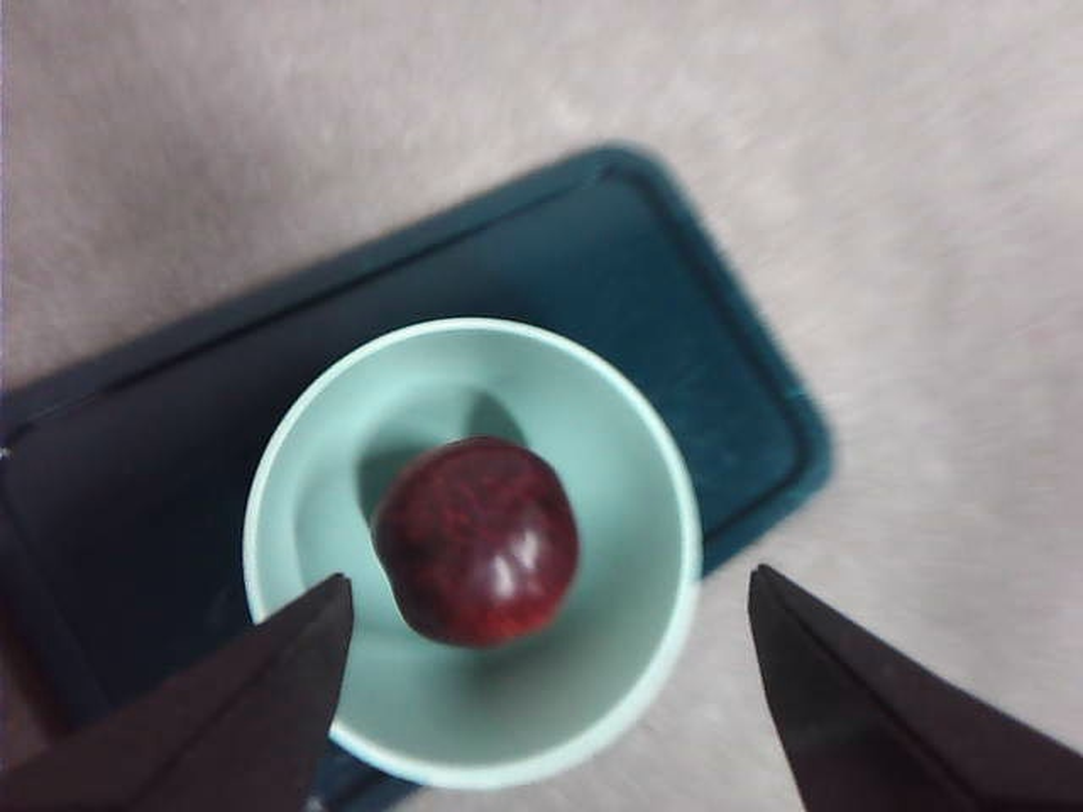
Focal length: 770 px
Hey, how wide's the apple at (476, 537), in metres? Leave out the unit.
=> 0.054
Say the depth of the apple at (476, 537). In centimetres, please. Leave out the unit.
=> 20.8
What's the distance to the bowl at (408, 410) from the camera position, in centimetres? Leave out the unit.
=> 25.4
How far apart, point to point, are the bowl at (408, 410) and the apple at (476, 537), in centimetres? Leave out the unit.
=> 6.3
